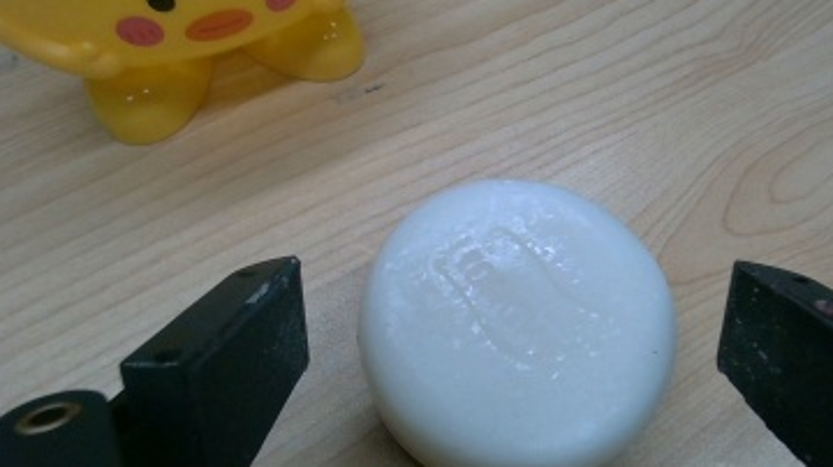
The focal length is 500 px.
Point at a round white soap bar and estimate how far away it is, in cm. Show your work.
Location: (519, 306)
Edge pixels: (372, 268), (654, 409)
Apparent size = √((654 − 372)² + (409 − 268)²) = 315 px
Real size ≈ 5.9 cm
Distance = focal length × real size ÷ apparent size = 500 × 5.9 ÷ 315 = 9.4 cm
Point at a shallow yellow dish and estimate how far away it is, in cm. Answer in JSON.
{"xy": [133, 31], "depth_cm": 12.0}
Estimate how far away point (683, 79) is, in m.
0.183
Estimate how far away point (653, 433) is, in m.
0.122
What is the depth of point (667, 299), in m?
0.100
